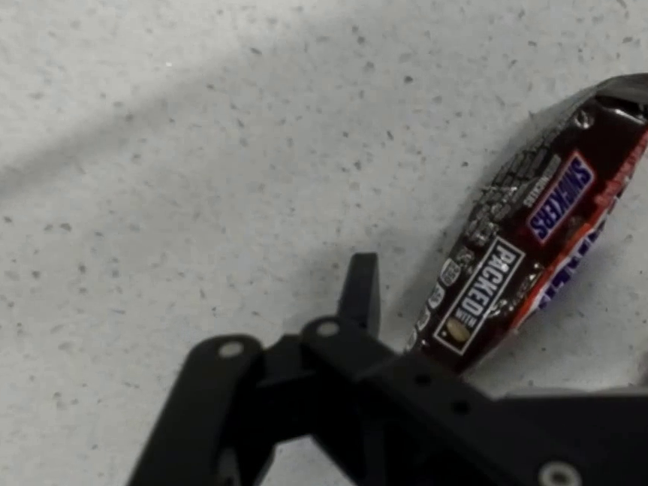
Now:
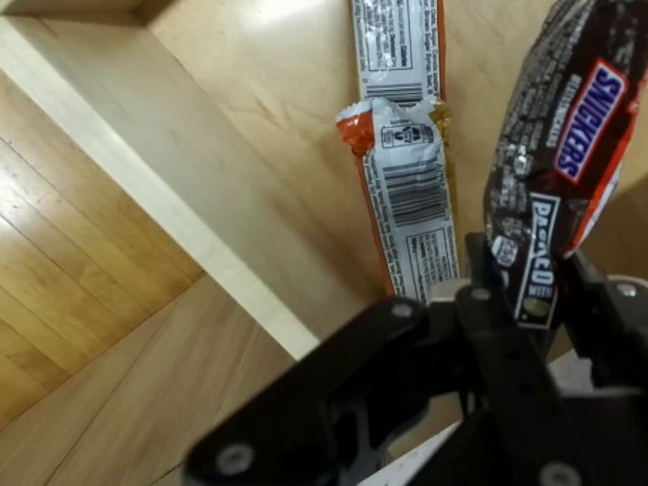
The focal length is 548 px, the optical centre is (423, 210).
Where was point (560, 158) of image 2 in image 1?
moved
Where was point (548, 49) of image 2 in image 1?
moved
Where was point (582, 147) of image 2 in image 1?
moved
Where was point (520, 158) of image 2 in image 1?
moved
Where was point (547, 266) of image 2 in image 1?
moved
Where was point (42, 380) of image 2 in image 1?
out of view
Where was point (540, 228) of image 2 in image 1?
moved
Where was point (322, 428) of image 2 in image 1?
on the gripper
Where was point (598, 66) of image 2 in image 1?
moved
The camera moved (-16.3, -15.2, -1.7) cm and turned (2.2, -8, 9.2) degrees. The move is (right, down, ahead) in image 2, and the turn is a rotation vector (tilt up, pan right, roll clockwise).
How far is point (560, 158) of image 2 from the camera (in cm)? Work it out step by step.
Same point in image 1: it moved, so can't triangulate
Depth ≈ 13.3 cm
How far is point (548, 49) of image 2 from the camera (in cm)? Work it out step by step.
Same point in image 1: it moved, so can't triangulate
Depth ≈ 13.3 cm
